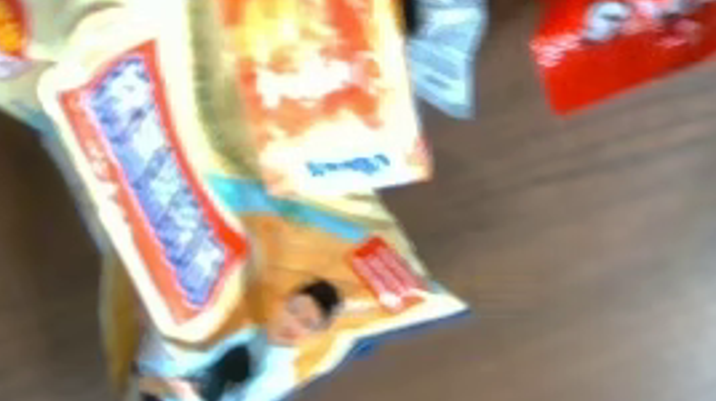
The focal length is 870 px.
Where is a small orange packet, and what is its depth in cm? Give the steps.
Location: (311, 14)
Edges: (241, 89), (403, 57)
Span in the image = √((403 - 241)² + (89 - 57)²) = 165 px
Real span ≈ 5.0 cm
Depth = focal length × real span / span in the image = 870 × 5.0 / 165 = 26.4 cm
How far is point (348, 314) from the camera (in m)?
0.295
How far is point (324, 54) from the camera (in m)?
0.263
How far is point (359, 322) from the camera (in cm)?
29.8
